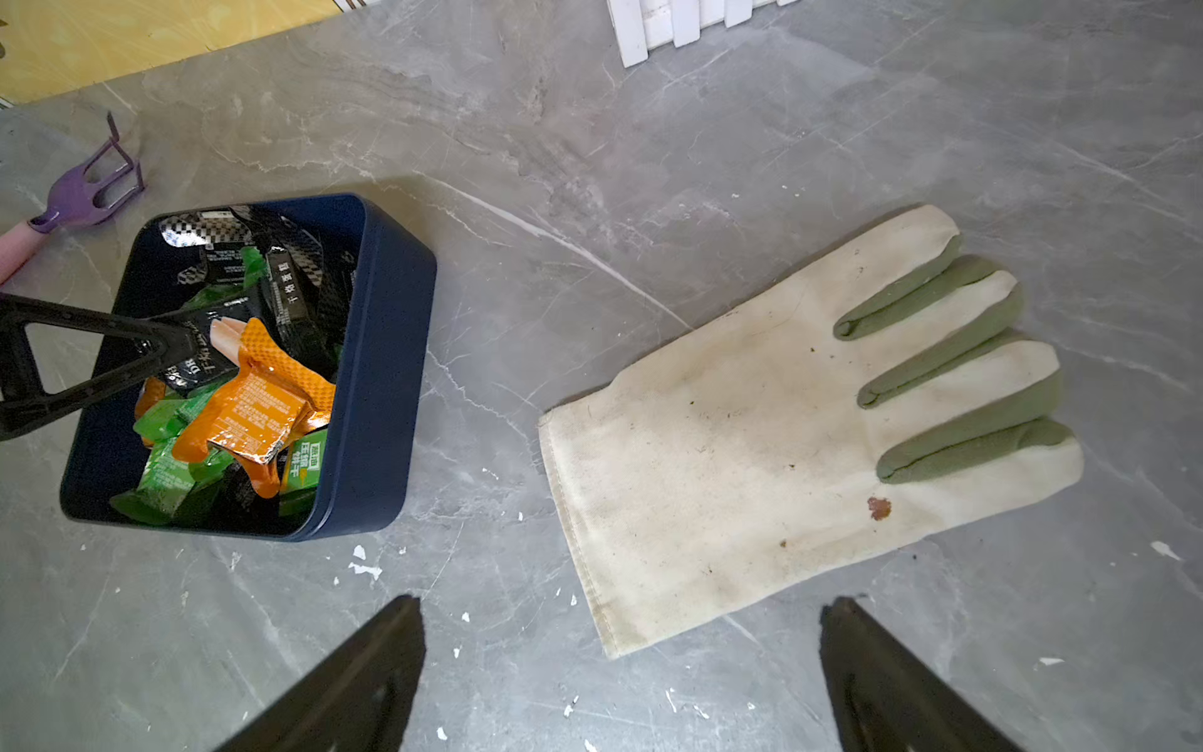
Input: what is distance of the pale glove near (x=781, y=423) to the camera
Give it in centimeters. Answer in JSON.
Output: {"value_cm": 22.2}
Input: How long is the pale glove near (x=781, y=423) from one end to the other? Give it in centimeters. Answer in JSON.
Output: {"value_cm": 25.1}
